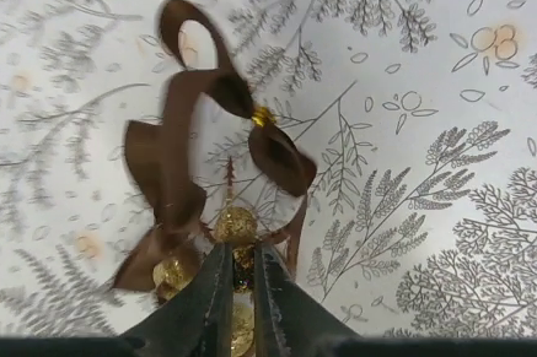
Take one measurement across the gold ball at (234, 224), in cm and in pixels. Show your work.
True span ≈ 1.3 cm
Edge pixels: (216, 224), (256, 224)
Span in the image = 256 − 216 = 40 px
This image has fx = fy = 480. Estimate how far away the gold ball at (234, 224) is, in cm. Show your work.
Depth = focal length × true span / span in the image = 480 × 1.3 / 40 = 15.6 cm
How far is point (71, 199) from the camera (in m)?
0.26
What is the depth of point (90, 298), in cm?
26.2
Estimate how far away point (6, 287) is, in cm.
27.7
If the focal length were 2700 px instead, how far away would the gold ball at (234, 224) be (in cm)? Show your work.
Depth = focal length × true span / span in the image = 2700 × 1.3 / 40 = 87.8 cm
